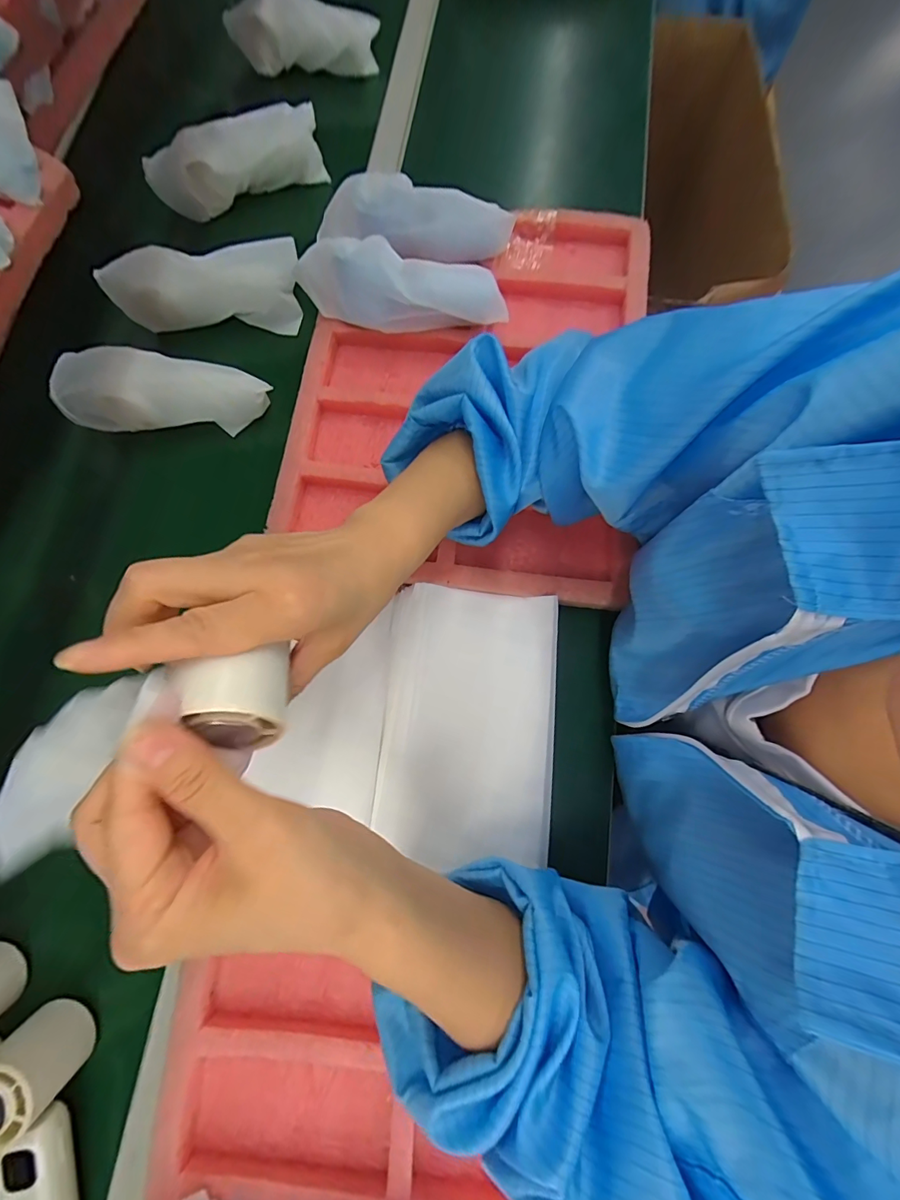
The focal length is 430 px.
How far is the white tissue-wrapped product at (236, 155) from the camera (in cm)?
52.2
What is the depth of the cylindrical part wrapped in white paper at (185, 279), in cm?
46.6
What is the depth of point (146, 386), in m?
0.411
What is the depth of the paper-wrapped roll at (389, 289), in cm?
42.6
